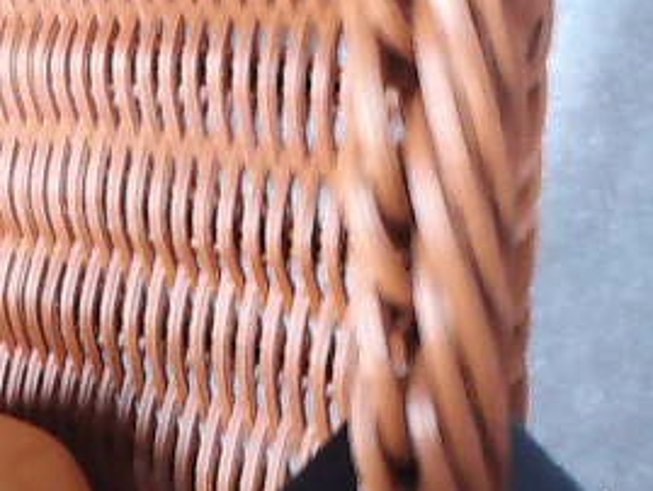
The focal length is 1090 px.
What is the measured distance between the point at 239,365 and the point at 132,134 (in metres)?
0.04

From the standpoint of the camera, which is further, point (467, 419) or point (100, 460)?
point (100, 460)

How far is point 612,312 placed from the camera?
391 mm

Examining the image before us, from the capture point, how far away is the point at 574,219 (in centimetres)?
41.1

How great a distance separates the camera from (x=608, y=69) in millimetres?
432

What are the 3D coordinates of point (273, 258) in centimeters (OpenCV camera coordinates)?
(-0.8, 0.2, 17.6)

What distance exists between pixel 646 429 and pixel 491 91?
12.05 inches

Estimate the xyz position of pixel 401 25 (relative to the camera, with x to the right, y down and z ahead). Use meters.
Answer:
(0.006, -0.019, 0.093)

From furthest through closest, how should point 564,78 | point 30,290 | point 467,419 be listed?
point 564,78 → point 30,290 → point 467,419

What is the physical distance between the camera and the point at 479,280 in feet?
0.30

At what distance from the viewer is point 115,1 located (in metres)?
0.20

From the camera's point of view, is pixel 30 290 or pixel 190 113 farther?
pixel 30 290

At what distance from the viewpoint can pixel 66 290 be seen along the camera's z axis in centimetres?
20.6

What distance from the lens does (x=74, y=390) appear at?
20.6cm

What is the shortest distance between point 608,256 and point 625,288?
0.047 ft

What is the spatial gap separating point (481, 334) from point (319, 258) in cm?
7.9

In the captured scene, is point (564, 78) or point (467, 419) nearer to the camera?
point (467, 419)

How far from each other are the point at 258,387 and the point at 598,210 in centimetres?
26.0

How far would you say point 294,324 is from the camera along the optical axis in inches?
6.84

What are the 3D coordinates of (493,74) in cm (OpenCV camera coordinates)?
(1.4, -1.4, 9.0)

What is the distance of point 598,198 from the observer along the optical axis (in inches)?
16.19

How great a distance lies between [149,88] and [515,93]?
11.1 cm

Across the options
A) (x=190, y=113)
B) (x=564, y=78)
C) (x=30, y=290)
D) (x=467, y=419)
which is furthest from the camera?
(x=564, y=78)
